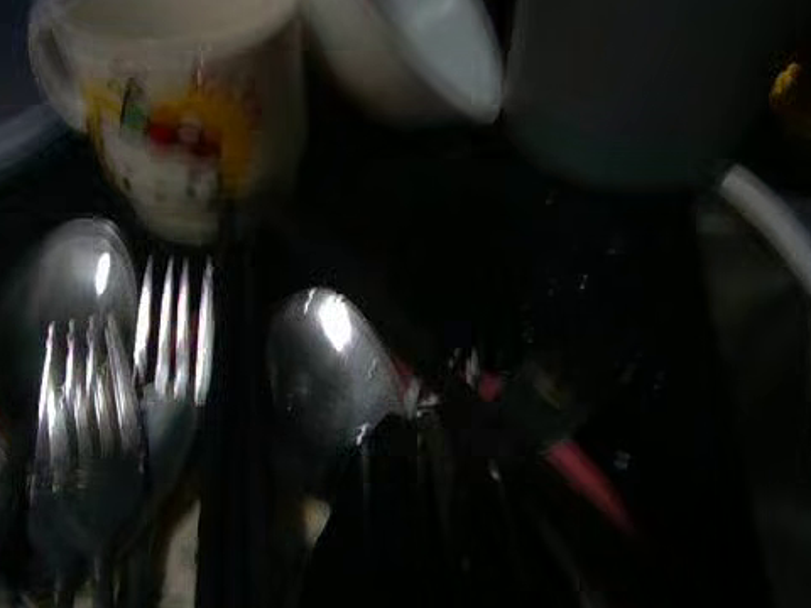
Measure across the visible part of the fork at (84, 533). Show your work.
Physical size ≈ 2.2 cm
Endpoints: (30, 532), (120, 535)
Apparent size = √((120 − 30)² + (535 − 532)²) = 90 px
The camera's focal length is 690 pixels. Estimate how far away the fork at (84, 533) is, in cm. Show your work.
Depth = focal length × physical size / apparent size = 690 × 2.2 / 90 = 16.9 cm
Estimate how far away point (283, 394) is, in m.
0.145
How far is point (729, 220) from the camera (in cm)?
29.8
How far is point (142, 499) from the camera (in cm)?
17.3
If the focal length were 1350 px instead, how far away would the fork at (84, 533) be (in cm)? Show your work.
Depth = focal length × physical size / apparent size = 1350 × 2.2 / 90 = 33.0 cm
